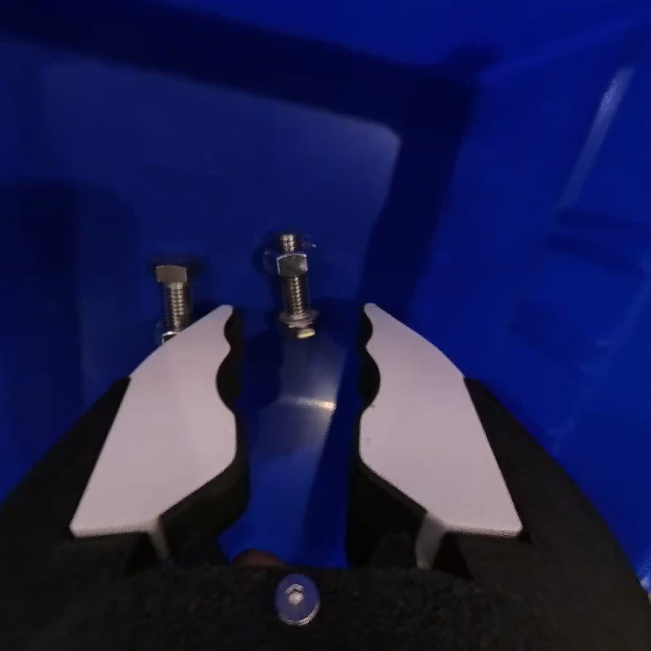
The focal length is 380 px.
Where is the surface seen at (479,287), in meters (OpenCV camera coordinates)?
(0.047, -0.012, 0.121)

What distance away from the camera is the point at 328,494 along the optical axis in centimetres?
19.3

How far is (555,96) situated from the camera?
10.1cm

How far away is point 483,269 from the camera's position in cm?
11.9

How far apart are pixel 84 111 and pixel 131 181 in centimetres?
2.2

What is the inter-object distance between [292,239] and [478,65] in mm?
73

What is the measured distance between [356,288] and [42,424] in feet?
0.466

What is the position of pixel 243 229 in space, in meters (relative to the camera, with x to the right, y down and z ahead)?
(-0.030, -0.034, 0.133)

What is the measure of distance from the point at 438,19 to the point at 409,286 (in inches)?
3.22

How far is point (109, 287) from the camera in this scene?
0.436ft

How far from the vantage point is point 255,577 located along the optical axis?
4.9 cm

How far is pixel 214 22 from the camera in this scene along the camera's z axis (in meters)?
0.109

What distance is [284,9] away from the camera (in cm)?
10.0

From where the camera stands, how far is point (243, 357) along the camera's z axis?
0.153 metres

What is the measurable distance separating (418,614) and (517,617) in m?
0.012

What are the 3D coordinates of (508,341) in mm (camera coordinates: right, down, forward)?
(50, 5, 108)

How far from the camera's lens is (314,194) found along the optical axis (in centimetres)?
13.3
